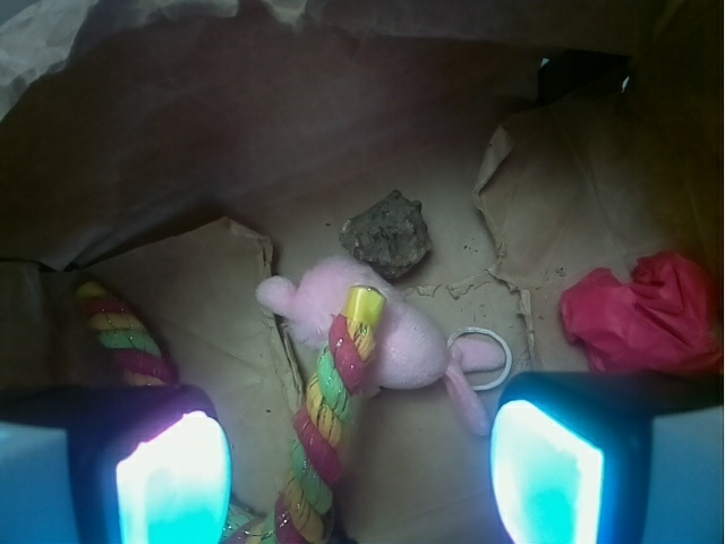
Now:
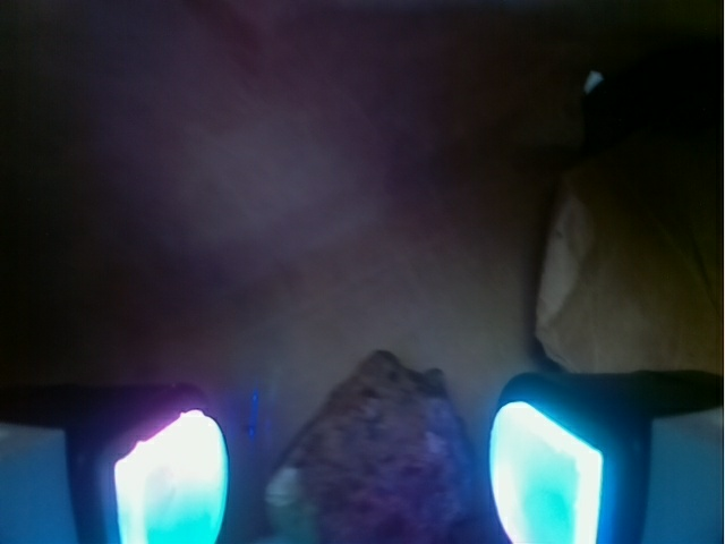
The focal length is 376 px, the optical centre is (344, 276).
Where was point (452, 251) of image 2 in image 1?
[441, 153]
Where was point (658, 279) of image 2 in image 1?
[561, 182]
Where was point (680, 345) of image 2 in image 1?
[564, 220]
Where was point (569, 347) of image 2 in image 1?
[493, 209]
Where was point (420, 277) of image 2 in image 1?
[421, 166]
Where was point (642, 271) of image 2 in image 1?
[551, 176]
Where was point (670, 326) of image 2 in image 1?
[560, 209]
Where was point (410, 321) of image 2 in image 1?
[411, 188]
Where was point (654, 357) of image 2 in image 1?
[545, 223]
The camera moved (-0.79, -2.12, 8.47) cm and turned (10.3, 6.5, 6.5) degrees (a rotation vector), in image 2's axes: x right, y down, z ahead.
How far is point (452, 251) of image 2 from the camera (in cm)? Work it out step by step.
Same point in image 1: (441, 153)
Lens distortion: small
With the camera's turn undone = (441, 153) rotated by (-10.3, -6.5, -6.5) degrees = (384, 219)
Disparity in x = 384 − 452 = -68 px
Pixels from centre = 384 − 344 = 40 px
Depth = (focal length × move right − pixels from centre × move ahead) ÷ disparity = (376 × (-0.79) − 40 × 8.47) ÷ (-68) = (-297.04 − 338.8) ÷ (-68) = -635.84 ÷ (-68) = 9.4 cm
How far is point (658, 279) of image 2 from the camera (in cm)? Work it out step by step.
Same point in image 1: (561, 182)
Lens distortion: too large to triangulate
Depth by eye ≈ 9.0 cm
